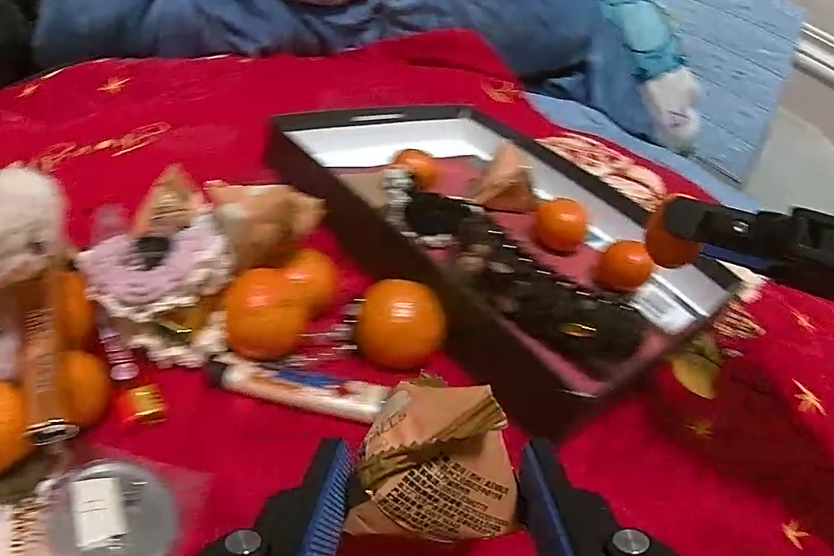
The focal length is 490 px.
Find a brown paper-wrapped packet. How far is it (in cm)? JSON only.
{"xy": [434, 467], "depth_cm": 10.3}
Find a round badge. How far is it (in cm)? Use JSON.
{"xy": [106, 510], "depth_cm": 13.6}
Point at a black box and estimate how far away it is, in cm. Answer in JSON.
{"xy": [512, 347], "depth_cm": 20.1}
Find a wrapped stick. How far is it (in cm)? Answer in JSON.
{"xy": [297, 393], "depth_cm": 19.1}
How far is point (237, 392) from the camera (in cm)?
19.4
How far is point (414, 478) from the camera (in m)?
0.101
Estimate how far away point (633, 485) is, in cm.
19.8
